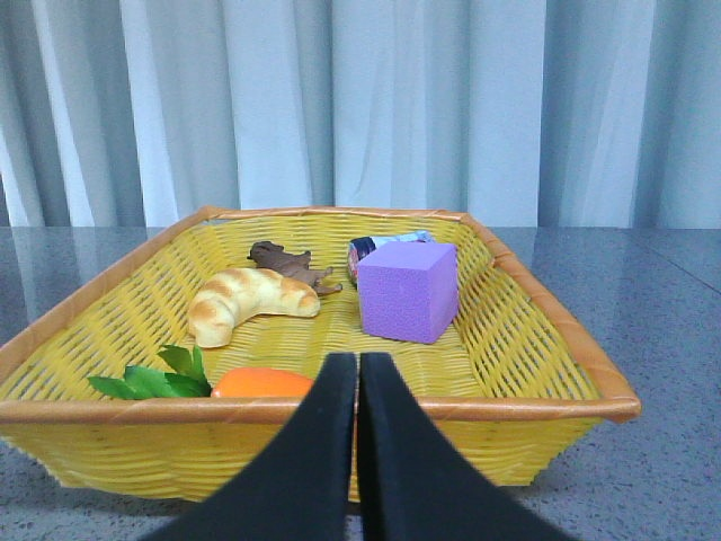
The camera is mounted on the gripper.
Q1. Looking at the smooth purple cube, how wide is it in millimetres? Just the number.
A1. 81

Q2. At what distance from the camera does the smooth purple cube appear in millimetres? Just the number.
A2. 403

